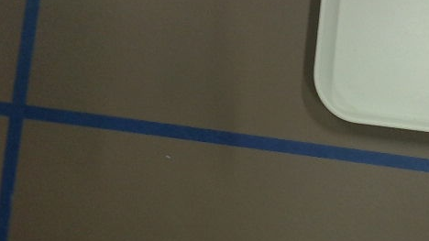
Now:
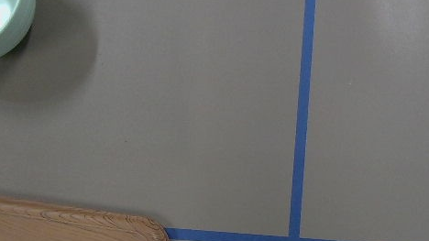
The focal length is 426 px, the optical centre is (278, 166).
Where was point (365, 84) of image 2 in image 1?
out of view
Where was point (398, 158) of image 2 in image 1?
[157, 18]
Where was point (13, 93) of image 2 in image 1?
out of view
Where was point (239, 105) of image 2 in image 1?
out of view
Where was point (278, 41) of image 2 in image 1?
out of view
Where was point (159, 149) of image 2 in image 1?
out of view
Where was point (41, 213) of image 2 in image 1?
out of view
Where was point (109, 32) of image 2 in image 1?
out of view
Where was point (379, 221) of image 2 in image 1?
[126, 91]
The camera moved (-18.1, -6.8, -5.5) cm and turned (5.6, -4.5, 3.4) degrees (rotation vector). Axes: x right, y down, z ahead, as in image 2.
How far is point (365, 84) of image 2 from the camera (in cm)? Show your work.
In image 1: out of view, so can't triangulate
Depth ~ 40.3 cm
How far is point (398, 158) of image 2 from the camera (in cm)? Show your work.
In image 1: (157, 18)
Lens distortion: small
Without the rotation = (157, 18) rotated by (-5.6, 4.5, -3.4) degrees = (188, 72)
Parallax in x = 188 - 398 = -210 px
Pixels from centre = 188 - 278 = -90 px
Depth = (focal length * move right - pixels from centre * move ahead) / parallax = (426 * (-18.1) - (-90) * (-5.5)) / (-210) = (-7710.6 - 495) / (-210) = -8205.6 / (-210) = 39.1 cm
